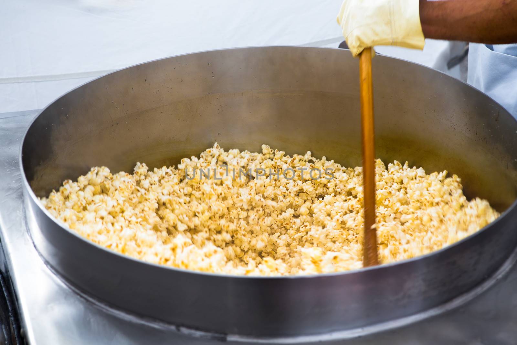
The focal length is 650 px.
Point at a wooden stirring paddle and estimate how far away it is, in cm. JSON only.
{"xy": [368, 156], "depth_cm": 128.5}
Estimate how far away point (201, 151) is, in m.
1.729
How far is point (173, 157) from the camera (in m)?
1.694
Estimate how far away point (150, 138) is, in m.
1.637
